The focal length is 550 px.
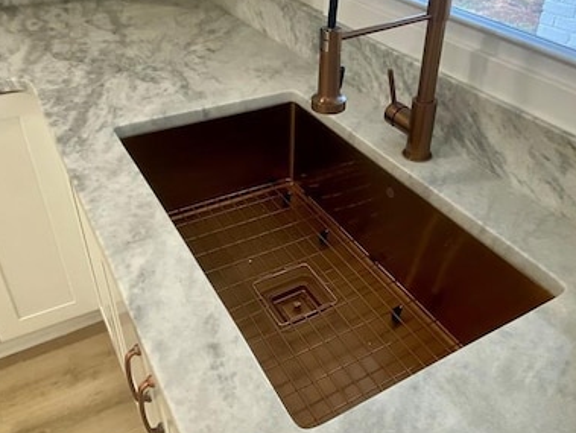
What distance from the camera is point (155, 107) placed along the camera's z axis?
118 cm

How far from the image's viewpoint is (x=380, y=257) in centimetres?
109

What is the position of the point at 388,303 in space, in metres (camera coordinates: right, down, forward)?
(0.18, 0.16, 1.01)

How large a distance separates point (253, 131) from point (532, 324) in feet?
2.50

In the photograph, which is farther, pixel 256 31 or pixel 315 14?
pixel 256 31

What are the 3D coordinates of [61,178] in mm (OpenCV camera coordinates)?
(-601, -104, 1483)

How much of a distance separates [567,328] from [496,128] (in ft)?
1.26

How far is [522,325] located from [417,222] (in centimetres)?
32

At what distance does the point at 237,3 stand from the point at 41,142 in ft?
2.42

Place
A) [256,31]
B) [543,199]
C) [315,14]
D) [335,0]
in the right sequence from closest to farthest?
[335,0] < [543,199] < [315,14] < [256,31]

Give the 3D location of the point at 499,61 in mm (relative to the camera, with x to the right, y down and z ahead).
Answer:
(361, -265, 908)

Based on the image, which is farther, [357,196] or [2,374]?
[2,374]

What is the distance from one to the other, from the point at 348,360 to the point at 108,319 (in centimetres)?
71

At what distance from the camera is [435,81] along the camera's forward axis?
902 millimetres

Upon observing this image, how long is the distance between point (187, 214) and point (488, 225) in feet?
2.15

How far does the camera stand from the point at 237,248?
1.11 m

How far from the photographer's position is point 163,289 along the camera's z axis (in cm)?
73

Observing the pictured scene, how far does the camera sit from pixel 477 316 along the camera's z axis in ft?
2.91

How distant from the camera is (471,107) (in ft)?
3.17

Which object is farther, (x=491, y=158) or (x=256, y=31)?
(x=256, y=31)

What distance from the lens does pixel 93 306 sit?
1777 millimetres

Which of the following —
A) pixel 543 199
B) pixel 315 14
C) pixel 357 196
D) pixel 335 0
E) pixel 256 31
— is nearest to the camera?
pixel 335 0

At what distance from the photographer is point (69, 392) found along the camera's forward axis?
5.51 ft
